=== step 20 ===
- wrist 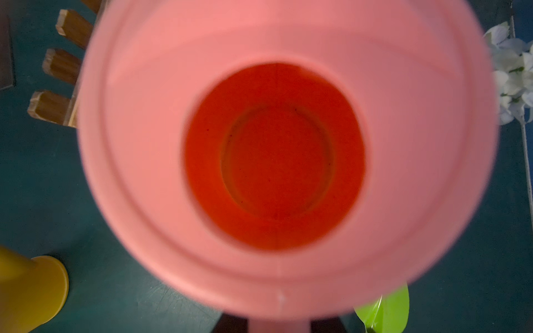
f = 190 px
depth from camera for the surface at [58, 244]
Roughly 31.3 centimetres.

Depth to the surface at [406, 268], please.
Roughly 7.4 centimetres.

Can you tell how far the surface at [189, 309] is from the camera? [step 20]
Roughly 29.3 centimetres.

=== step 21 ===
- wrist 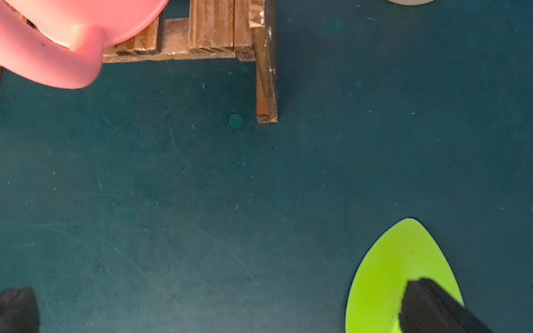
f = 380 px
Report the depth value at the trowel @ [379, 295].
Roughly 30.8 centimetres.

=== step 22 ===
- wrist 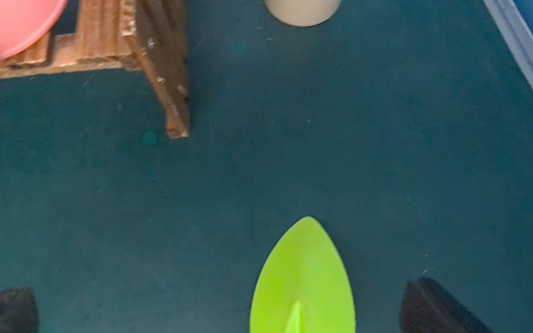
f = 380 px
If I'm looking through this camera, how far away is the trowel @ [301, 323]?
Roughly 29.4 centimetres.

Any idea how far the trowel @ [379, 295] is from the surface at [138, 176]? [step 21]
Roughly 20.9 centimetres.

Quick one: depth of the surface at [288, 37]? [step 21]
Roughly 35.1 centimetres.

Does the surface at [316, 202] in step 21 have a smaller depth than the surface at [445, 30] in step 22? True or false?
True.

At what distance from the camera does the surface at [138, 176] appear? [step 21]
Roughly 33.3 centimetres.

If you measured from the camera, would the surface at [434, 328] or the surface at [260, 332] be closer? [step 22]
The surface at [434, 328].

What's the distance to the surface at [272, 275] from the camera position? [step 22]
Roughly 31.8 centimetres.

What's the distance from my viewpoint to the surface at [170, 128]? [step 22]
Roughly 32.1 centimetres.

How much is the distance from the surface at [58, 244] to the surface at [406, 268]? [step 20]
Roughly 47.8 centimetres.

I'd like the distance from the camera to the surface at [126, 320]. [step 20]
Roughly 29.5 centimetres.

